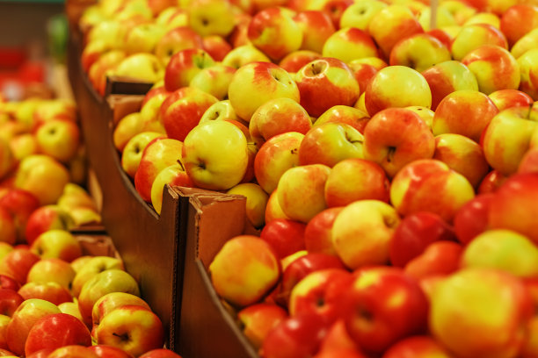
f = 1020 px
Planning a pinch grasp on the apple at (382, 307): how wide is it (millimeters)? Looks like 72 mm.
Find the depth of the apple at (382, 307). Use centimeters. 87.7 cm from the camera.
